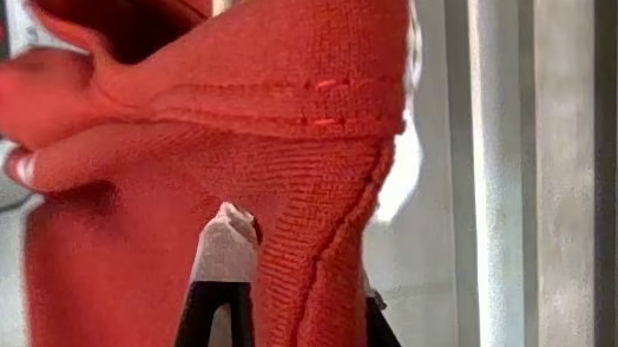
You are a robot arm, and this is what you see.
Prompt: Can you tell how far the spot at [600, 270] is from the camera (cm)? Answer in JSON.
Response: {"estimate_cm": 117.3}

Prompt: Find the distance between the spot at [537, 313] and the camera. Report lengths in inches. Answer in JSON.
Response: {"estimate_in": 46.3}

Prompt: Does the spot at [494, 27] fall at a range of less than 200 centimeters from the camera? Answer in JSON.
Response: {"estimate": true}

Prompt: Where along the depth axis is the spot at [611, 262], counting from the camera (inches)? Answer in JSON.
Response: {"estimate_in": 45.5}

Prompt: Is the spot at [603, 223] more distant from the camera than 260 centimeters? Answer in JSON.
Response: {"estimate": false}

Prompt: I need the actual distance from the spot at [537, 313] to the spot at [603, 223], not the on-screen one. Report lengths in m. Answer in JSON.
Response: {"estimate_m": 0.158}

